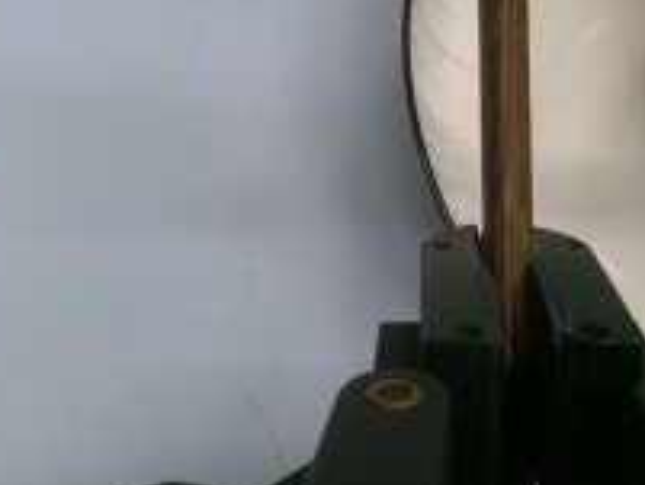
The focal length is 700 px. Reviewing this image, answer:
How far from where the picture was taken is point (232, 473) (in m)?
0.15

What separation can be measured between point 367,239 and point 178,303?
0.05 m

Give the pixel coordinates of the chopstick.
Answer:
(505,85)

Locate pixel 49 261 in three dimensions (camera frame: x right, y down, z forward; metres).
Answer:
(-0.058, 0.004, 0.160)

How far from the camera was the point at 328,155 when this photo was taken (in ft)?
0.57

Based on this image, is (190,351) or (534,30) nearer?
(190,351)

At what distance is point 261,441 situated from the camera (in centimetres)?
15.5

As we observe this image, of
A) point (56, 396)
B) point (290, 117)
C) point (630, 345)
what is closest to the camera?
point (630, 345)

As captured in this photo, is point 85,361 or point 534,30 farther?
point 534,30

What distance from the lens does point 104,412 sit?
0.15 m

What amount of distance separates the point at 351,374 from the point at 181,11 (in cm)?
9.7

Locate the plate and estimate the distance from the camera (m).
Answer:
(585, 133), 0.180 m

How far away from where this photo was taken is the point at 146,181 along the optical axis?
167 mm

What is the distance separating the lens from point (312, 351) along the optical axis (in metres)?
0.16

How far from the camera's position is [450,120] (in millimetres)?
168

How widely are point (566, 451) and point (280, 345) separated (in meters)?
0.09

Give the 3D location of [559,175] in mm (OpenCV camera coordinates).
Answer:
(62, -18, 175)

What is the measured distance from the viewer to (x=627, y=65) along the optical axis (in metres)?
0.19

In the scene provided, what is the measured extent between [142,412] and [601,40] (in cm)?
15.1
